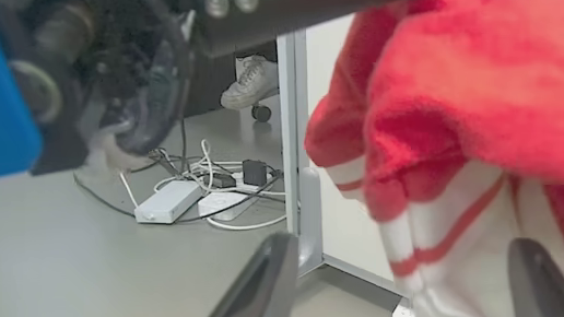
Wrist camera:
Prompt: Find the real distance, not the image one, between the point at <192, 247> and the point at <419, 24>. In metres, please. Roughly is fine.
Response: roughly 1.18 metres

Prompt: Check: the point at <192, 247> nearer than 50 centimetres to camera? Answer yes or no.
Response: No.

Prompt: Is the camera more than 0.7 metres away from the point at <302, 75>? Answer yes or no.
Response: Yes.

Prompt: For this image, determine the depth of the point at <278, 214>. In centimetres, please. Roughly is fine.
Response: Depth: 138 centimetres.

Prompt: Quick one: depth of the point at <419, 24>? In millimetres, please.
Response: It's about 101 millimetres away.

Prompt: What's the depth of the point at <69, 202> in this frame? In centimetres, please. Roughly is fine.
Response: 151 centimetres.

